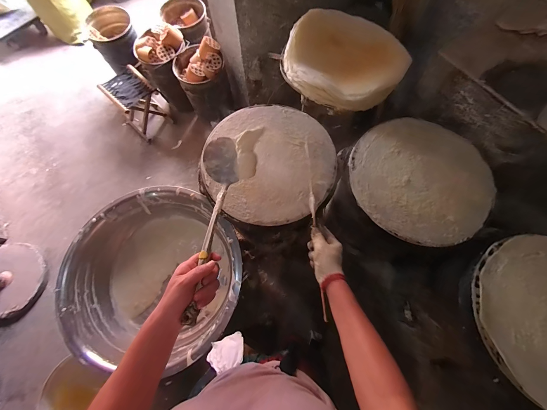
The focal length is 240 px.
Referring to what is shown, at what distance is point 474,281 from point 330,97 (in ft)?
2.09

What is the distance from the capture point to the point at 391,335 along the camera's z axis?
4.016 feet

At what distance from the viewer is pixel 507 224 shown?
112.1cm

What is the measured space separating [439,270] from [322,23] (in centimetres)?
90.1

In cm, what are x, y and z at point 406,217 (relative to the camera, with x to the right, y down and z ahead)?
(35.2, 3.3, 63.4)

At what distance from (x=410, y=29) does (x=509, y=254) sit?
105.6cm

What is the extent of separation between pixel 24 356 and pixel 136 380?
65.14 inches

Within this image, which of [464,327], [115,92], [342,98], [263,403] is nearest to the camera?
[263,403]

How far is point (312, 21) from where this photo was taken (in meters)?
0.79

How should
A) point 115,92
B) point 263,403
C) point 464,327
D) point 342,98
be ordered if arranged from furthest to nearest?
1. point 115,92
2. point 342,98
3. point 464,327
4. point 263,403

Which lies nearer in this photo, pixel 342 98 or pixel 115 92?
pixel 342 98

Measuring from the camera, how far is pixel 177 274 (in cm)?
38.7

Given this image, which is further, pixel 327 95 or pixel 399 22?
pixel 399 22

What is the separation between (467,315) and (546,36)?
0.85 m

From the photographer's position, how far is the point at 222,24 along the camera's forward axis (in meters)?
1.33

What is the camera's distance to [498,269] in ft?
1.93

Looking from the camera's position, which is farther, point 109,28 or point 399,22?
point 109,28

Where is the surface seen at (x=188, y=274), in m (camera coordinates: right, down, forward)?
(-0.133, 0.109, 0.378)

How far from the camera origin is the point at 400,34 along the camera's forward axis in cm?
113.0

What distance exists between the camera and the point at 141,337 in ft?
1.16

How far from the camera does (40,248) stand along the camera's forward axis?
59.31 inches

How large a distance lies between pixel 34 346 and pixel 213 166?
1713 mm

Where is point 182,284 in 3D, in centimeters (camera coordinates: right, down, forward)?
(-13.8, 12.2, 36.6)
